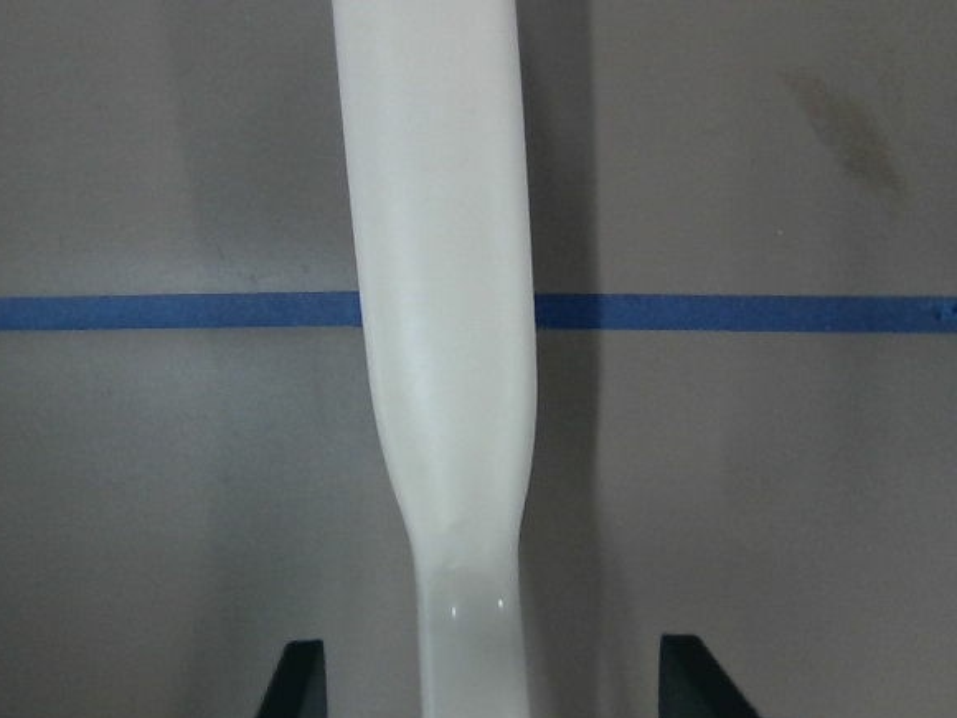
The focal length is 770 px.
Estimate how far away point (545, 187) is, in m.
0.21
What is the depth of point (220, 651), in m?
0.23
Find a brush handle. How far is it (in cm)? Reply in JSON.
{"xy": [426, 66], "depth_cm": 16.2}
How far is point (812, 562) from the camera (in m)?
0.22
